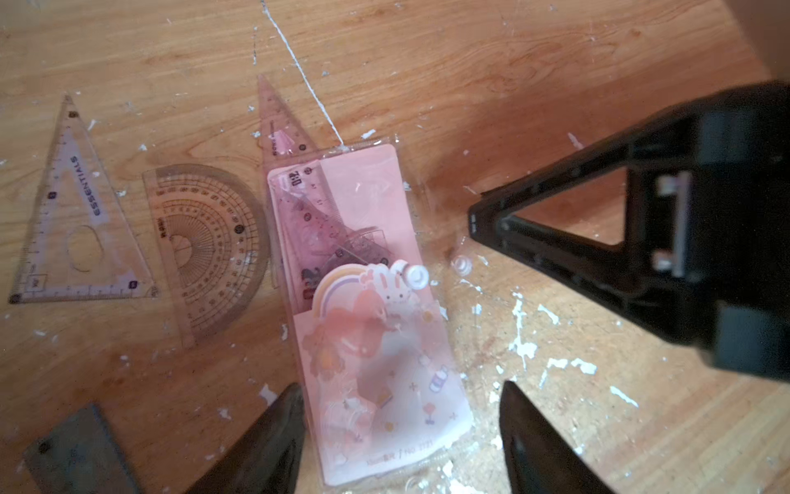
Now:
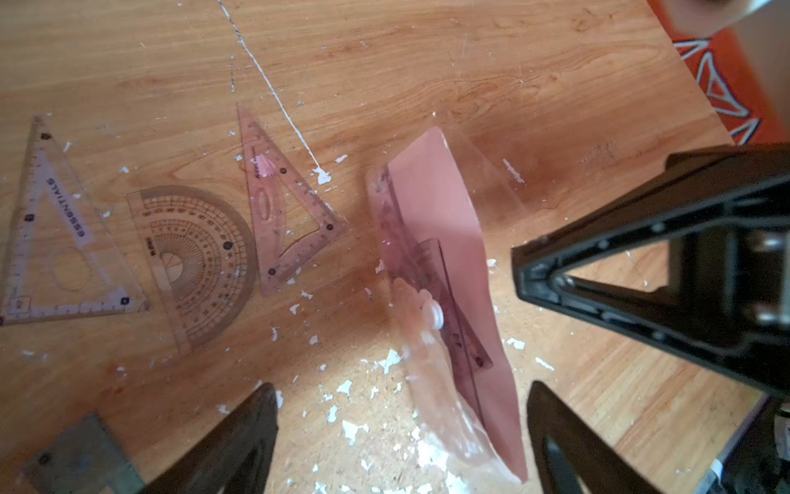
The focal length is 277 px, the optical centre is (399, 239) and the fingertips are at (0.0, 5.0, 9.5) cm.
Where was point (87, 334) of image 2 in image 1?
[95, 318]
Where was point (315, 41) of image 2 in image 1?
[344, 7]
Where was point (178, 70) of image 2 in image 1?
[201, 44]
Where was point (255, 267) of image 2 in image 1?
[267, 254]
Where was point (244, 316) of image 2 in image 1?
[253, 309]
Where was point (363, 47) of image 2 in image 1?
[397, 10]
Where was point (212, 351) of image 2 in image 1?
[217, 346]
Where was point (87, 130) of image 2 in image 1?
[111, 107]
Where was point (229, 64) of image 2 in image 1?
[252, 36]
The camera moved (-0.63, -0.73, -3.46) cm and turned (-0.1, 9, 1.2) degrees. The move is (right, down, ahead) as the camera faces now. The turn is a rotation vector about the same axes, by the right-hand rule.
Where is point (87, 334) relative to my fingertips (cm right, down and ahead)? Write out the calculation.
Match in image 1: (95, 318)
Lens distortion: small
With the camera's turn undone = (95, 318) rotated by (0.1, -9, -1.2) degrees = (-19, 343)
Shift in x = -19 − 87 = -106 px
Pixels from centre = -19 − 399 = -418 px
Depth = (focal length × move right − pixels from centre × move ahead) / shift = (277 × (-0.63) − (-418) × (-3.46)) / (-106) = (-174.51 − 1446.28) / (-106) = -1620.79 / (-106) = 15.3 cm
Right of the camera ≈ -17.3 cm
Down from the camera ≈ 5.0 cm
Offset = (right, down, depth) − fingertips = (-17.3, 5.0, 15.3) − (0.0, 5.0, 9.5) = (-17.3, 0.0, 5.8) cm
Would closing now pinch that exact spot? no
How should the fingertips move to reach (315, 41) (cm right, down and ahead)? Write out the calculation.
Match in image 1: (344, 7)
Lens distortion: small
With the camera's turn undone = (344, 7) rotated by (0.1, -9, -1.2) degrees = (292, -3)
Shift in y = -3 − 41 = -44 px
Pixels from centre = -3 − 239 = -242 px
Depth = (focal length × move down − pixels from centre × move ahead) / shift = (277 × (-0.73) − (-242) × (-3.46)) / (-44) = (-202.21 − 837.32) / (-44) = -1039.53 / (-44) = 23.6 cm
Right of the camera ≈ -7.2 cm
Down from the camera ≈ -15.8 cm
Offset = (right, down, depth) − fingertips = (-7.2, -15.8, 23.6) − (0.0, 5.0, 9.5) = (-7.2, -20.8, 14.1) cm
Would closing now pinch that exact spot? no
